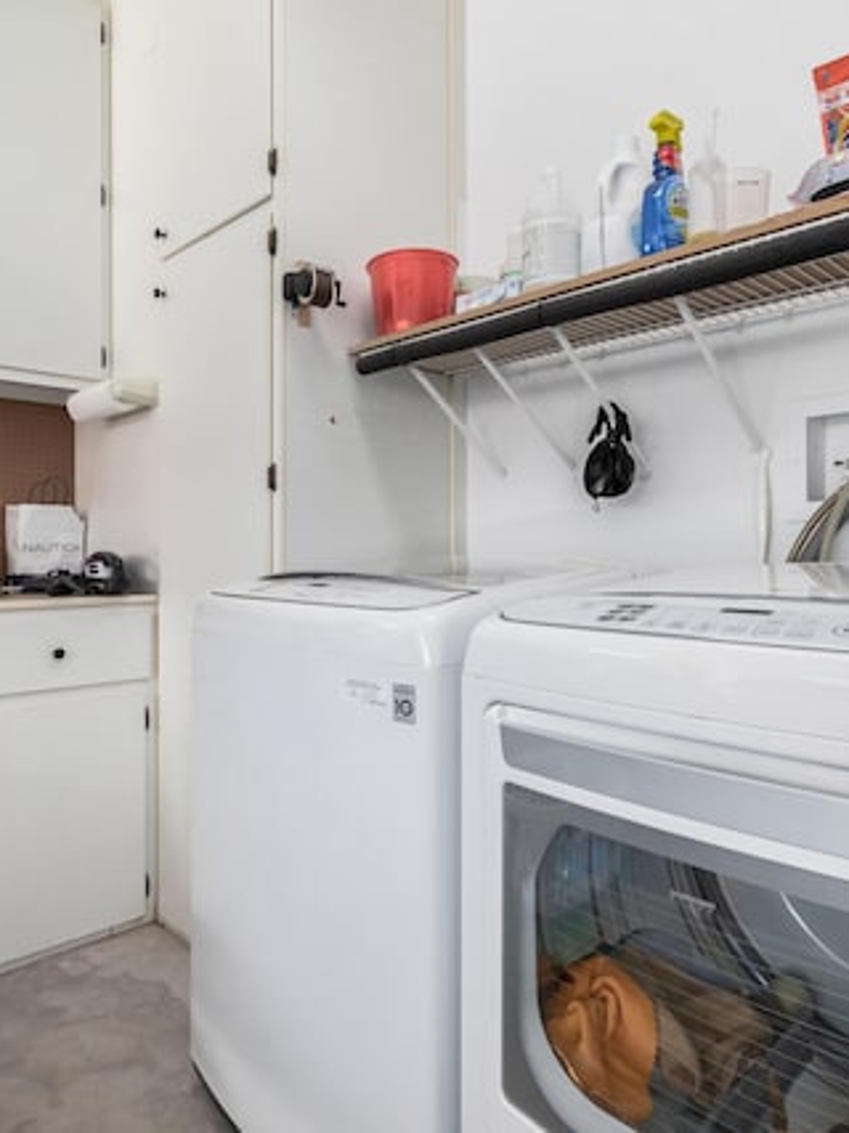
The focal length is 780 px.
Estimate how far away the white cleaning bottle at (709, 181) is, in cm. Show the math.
Edge pixels: (712, 107), (712, 234)
Physical size ≈ 22.0 cm
Size in the image = 234 - 107 = 127 px
Distance from the camera = focal length * physical size / size in the image = 780 * 22.0 / 127 = 135.1 cm
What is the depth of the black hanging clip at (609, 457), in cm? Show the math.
Edge pixels: (608, 401), (608, 500)
Physical size ≈ 21.0 cm
Size in the image = 500 - 401 = 99 px
Distance from the camera = focal length * physical size / size in the image = 780 * 21.0 / 99 = 165.5 cm
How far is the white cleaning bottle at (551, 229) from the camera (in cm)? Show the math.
Edge pixels: (551, 169), (551, 284)
Physical size ≈ 22.8 cm
Size in the image = 284 - 169 = 115 px
Distance from the camera = focal length * physical size / size in the image = 780 * 22.8 / 115 = 154.6 cm
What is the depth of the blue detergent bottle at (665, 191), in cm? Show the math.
Edge pixels: (663, 110), (661, 251)
Physical size ≈ 25.1 cm
Size in the image = sqrt((663 - 661)^2 + (251 - 110)^2) = 141 px
Distance from the camera = focal length * physical size / size in the image = 780 * 25.1 / 141 = 138.9 cm
